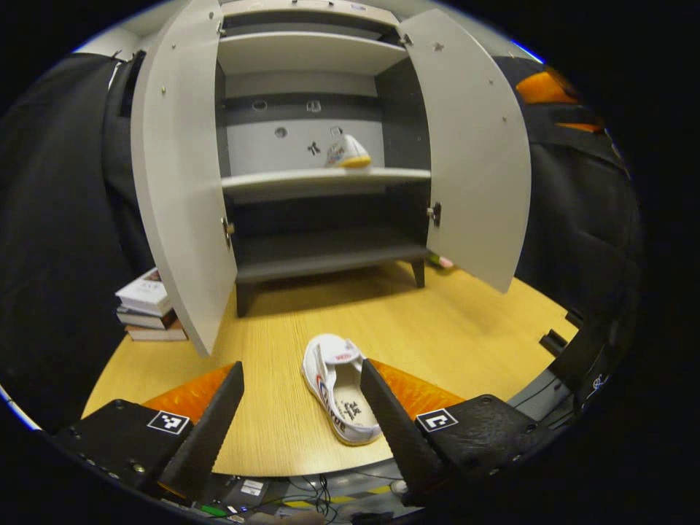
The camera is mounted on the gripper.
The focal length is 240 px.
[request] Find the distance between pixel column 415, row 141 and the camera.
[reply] 48 centimeters
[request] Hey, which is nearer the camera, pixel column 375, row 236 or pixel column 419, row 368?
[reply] pixel column 419, row 368
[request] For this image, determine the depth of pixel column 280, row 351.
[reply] 35 centimeters
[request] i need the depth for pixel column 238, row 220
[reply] 57 centimeters
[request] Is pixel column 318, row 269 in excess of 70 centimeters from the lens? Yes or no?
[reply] no
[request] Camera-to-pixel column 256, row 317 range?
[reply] 44 centimeters
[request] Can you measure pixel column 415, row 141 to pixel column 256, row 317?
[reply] 59 centimeters
